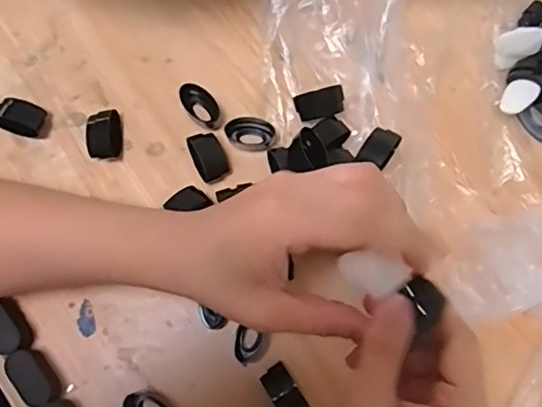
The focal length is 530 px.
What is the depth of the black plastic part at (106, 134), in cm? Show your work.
Edge pixels: (104, 110), (104, 159)
Real span ≈ 3.4 cm
Span in pixels = 159 - 110 = 49 px
Depth = focal length · real span / span in pixels = 530 · 3.4 / 49 = 36.8 cm
